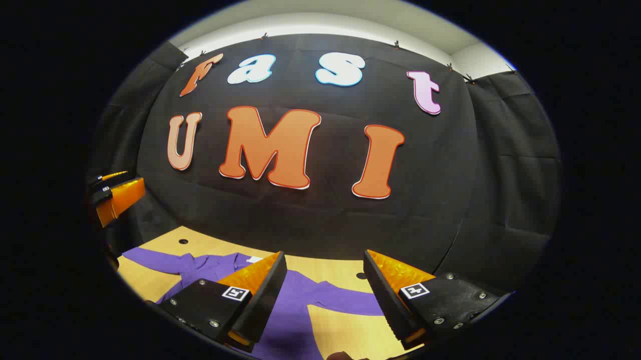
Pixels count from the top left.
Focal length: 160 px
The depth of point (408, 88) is 46.4cm.
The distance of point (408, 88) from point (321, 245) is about 82.9cm.
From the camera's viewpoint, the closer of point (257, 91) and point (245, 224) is point (257, 91).
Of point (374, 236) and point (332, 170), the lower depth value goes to point (332, 170).
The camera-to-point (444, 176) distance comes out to 55.5cm.
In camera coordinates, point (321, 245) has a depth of 64.2cm.
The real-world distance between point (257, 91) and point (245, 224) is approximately 60.0cm.
